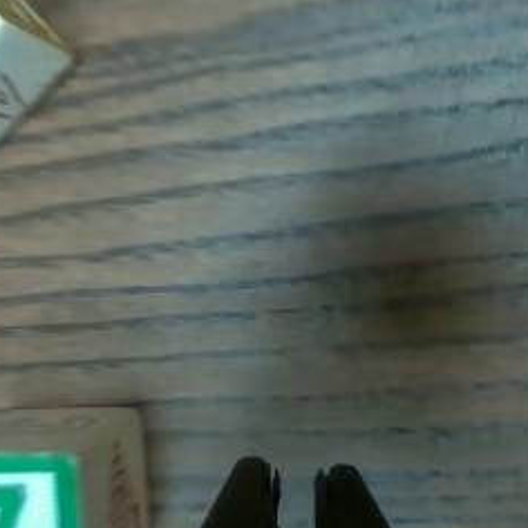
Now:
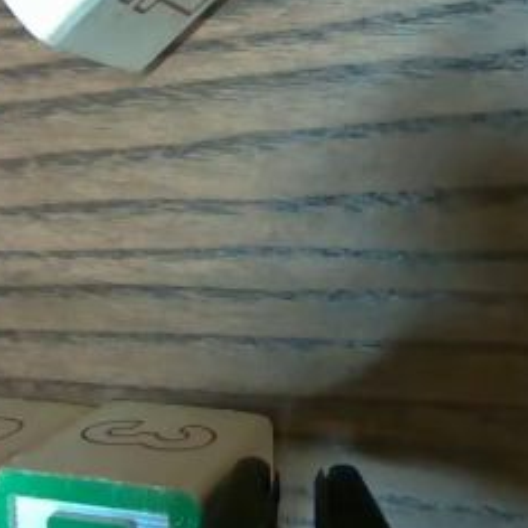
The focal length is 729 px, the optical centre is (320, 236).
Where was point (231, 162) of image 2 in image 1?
[51, 227]
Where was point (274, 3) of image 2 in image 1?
[76, 106]
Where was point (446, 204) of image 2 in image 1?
[212, 249]
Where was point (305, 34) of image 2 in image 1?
[101, 128]
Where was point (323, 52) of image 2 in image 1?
[115, 141]
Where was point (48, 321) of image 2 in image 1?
out of view
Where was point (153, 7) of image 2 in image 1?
out of view
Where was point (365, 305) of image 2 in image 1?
[159, 329]
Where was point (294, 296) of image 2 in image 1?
[105, 327]
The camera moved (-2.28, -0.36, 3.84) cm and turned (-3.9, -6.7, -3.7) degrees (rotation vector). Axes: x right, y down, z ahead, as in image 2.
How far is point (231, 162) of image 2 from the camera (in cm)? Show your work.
Same point in image 1: (51, 227)
Lens distortion: small
Corrected for the turn = (51, 227) rotated by (3.9, 6.7, 3.7) degrees = (146, 164)
Shift in x = 146 - 231 = -85 px
Pixels from centre = 146 - 320 = -174 px
Depth = (focal length * move right - pixels from centre * move ahead) / shift = (729 * (-2.28) - (-174) * 3.84) / (-85) = (-1662.12 - (-668.16)) / (-85) = -993.96 / (-85) = 11.7 cm
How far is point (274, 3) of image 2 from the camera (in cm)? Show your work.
Same point in image 1: (76, 106)
Lens distortion: small
Corrected for the turn = (76, 106) rotated by (3.9, 6.7, 3.7) degrees = (175, 46)
Shift in x = 175 - 274 = -99 px
Pixels from centre = 175 - 320 = -145 px
Depth = (focal length * move right - pixels from centre * move ahead) / shift = (729 * (-2.28) - (-145) * 3.84) / (-99) = (-1662.12 - (-556.8)) / (-99) = -1105.32 / (-99) = 11.2 cm
